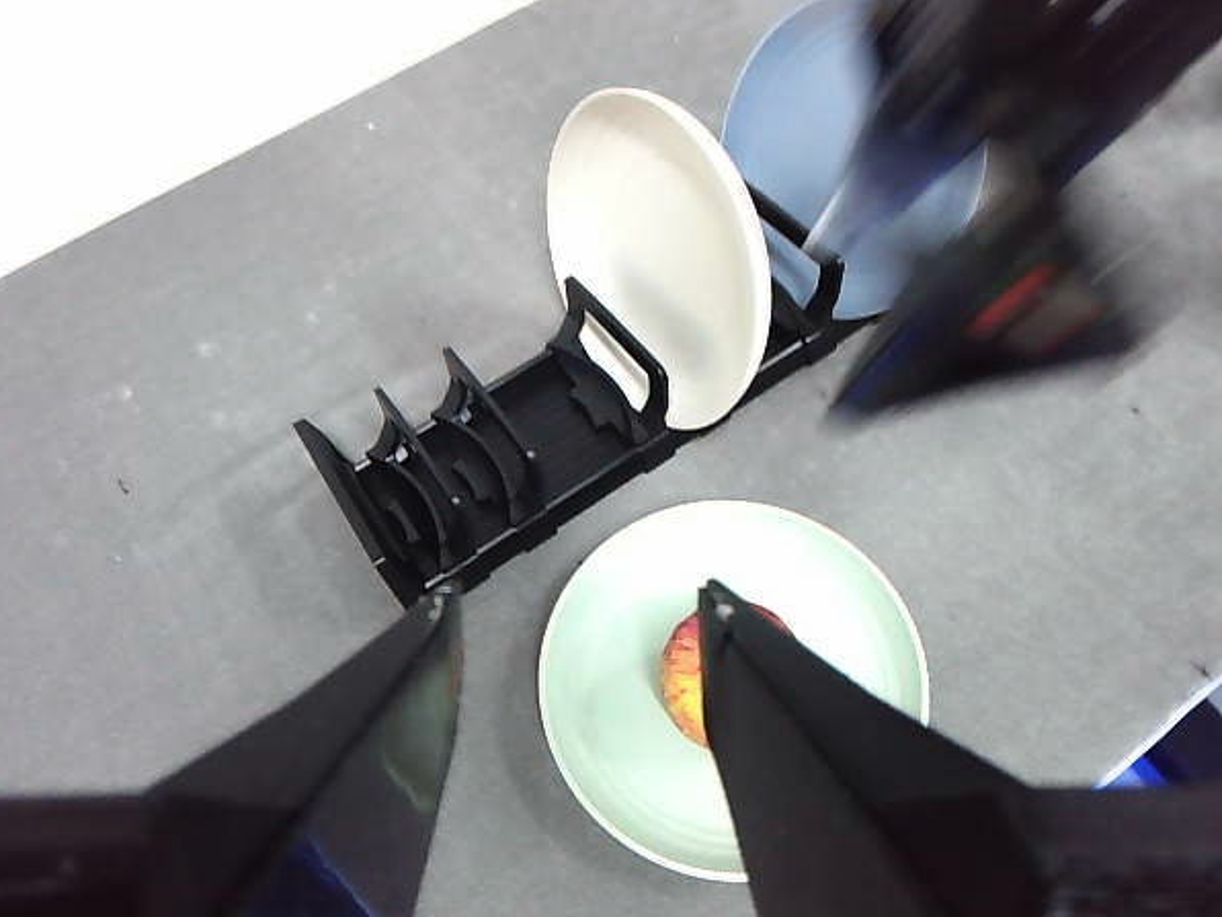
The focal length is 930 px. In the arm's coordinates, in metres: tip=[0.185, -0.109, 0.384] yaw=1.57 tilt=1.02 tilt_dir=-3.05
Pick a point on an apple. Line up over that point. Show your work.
Apple: pixel (685, 678)
Spot straight below the gripper: below the image
Error right in the image ≈ 0.005 m
Error up in the image ≈ 0.123 m
Image right, in the arm's axes = (cos(yaw), sin(yaw)) = (cos(1.57), sin(1.57)) = (0.001, 1.000)
Image up, in the arm's axes = (-sin(yaw), cos(yaw)) = (-1.000, 0.001)
Move = error right * image right + error up * image up = 0.005 * (0.001, 1.000) + 0.123 * (-1.000, 0.001) = (-0.123, 0.005) m
Target = tip + move = (0.185, -0.109) + (-0.123, 0.005) = (0.062, -0.104) m
Length of the move = sqrt((-0.123)^2 + 0.005^2) = 0.123 m
Lined up before the move (within 0.02 m)? 0.123 >= 0.02, so no
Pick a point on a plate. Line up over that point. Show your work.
Plate: pixel (833, 610)
Spot straight below the gripper: below the image
Error right in the image ≈ 0.088 m
Error up in the image ≈ 0.178 m
Image right, in the arm's axes = (cos(yaw), sin(yaw)) = (cos(1.57), sin(1.57)) = (0.001, 1.000)
Image up, in the arm's axes = (-sin(yaw), cos(yaw)) = (-1.000, 0.001)
Move = error right * image right + error up * image up = 0.088 * (0.001, 1.000) + 0.178 * (-1.000, 0.001) = (-0.178, 0.088) m
Target = tip + move = (0.185, -0.109) + (-0.178, 0.088) = (0.007, -0.021) m
Length of the move = sqrt((-0.178)^2 + 0.088^2) = 0.199 m
Lined up before the move (within 0.02 m)? 0.199 >= 0.02, so no
